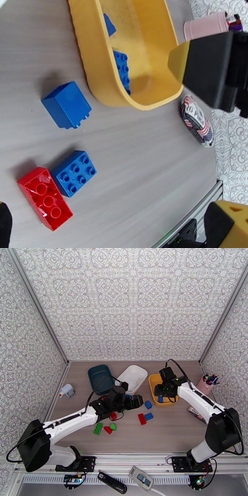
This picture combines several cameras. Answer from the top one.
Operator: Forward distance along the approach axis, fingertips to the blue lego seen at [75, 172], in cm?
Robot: Around 12.6 cm.
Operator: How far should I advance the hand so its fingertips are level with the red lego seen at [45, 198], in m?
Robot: Around 0.093 m.
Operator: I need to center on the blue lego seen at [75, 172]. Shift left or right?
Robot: Left.
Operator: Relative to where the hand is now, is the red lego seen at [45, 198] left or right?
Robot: Left.
